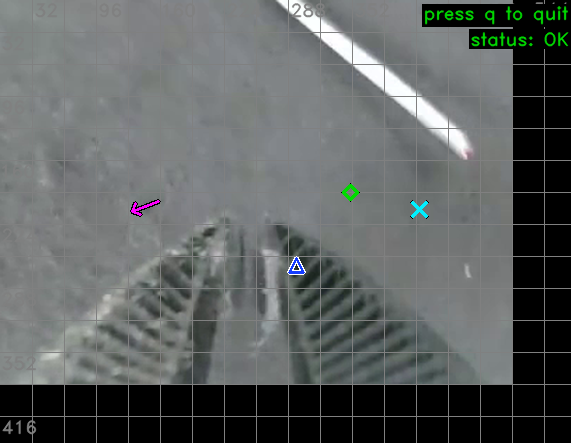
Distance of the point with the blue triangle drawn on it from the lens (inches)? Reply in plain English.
4.5 in.
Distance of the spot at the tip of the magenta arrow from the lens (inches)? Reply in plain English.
6.7 in, roughly.
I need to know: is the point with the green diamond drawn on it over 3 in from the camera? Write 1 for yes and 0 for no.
1
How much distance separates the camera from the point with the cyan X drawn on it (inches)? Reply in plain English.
Its depth is about 6.7 in.
